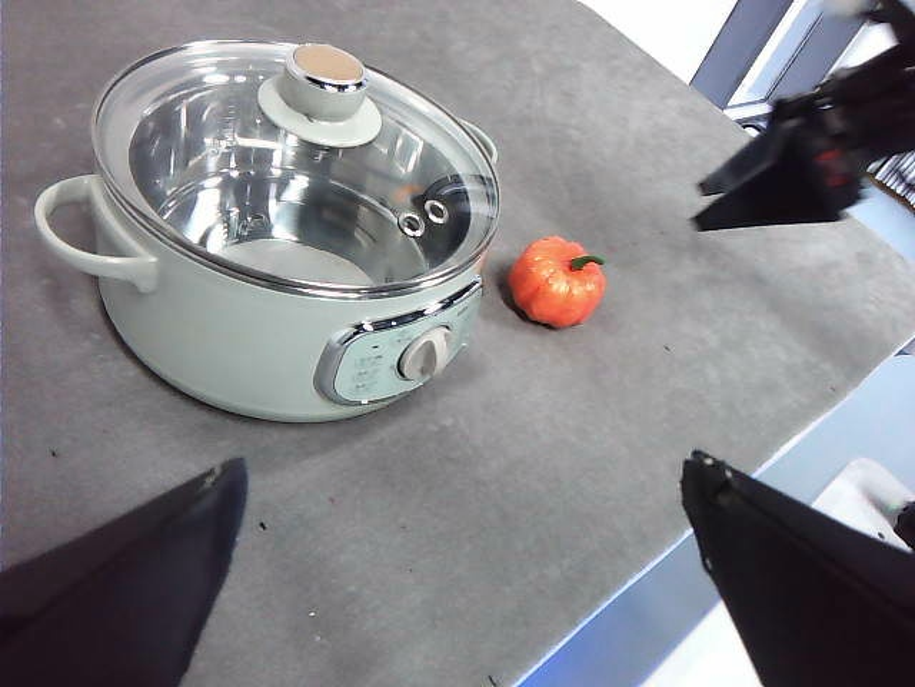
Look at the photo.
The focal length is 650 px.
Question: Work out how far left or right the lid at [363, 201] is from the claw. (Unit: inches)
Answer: My estimate is 3.2 inches left.

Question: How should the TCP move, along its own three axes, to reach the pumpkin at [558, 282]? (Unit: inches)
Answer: It's 3.0 inches right, 2.7 inches down and 16.1 inches forward.

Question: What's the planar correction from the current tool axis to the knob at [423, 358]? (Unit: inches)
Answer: To center the knob at [423, 358] on the tool axis, the gripper moves 1.0 inches left and 2.8 inches down.

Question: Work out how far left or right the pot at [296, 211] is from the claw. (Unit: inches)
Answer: My estimate is 5.2 inches left.

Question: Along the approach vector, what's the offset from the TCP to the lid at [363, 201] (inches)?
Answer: About 15.4 inches.

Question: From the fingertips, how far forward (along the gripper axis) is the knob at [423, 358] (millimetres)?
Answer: The knob at [423, 358] is 246 millimetres ahead.

